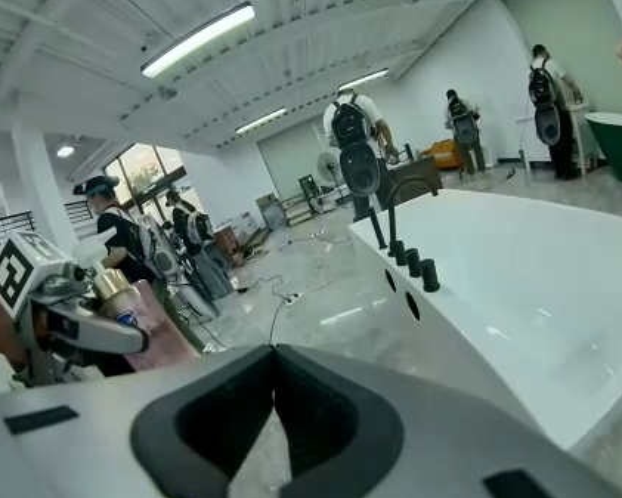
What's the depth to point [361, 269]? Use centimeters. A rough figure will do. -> 216 centimeters.
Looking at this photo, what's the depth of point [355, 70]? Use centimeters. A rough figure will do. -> 380 centimeters.
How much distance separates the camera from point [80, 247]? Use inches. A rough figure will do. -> 7 inches.
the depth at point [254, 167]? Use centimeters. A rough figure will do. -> 491 centimeters.
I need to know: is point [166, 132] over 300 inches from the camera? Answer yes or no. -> No.
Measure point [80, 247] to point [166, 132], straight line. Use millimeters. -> 4381 millimeters.
